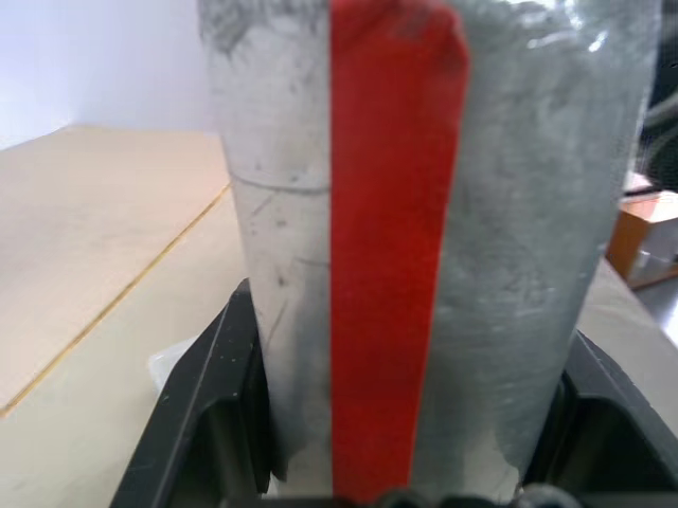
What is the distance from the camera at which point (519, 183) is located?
0.052 metres

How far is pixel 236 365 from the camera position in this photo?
0.202ft

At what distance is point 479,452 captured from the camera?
6.0 cm

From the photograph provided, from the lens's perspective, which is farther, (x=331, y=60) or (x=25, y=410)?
(x=25, y=410)

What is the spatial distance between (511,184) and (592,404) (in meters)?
0.035

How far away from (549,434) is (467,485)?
0.015 metres

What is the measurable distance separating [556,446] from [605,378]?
1.3 centimetres

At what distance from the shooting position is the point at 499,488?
6.5cm

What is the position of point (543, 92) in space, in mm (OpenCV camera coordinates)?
(24, -19, 48)

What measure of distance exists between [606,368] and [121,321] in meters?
0.275

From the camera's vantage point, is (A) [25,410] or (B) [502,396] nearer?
(B) [502,396]

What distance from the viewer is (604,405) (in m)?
0.059

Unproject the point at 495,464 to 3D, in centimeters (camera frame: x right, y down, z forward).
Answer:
(2.3, 3.1, 6.2)

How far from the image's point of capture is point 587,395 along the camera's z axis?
0.059m

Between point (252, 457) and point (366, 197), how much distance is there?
43 mm

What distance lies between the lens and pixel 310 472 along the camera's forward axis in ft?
0.210

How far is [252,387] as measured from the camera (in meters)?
0.060

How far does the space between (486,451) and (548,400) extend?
12 mm

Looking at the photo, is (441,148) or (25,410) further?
(25,410)

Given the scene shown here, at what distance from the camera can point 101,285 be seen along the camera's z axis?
0.300 metres

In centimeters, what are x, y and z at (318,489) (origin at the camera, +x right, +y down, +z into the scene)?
(-0.3, 3.7, 6.5)
